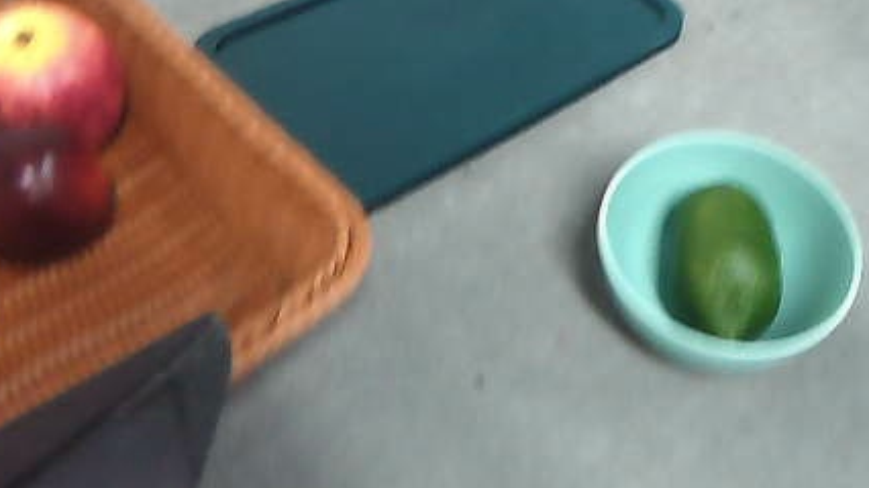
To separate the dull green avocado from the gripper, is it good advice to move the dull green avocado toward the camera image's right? yes
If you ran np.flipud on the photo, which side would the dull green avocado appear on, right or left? right
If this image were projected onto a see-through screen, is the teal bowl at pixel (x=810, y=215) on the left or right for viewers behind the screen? left
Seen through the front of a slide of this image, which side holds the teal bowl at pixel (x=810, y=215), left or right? right
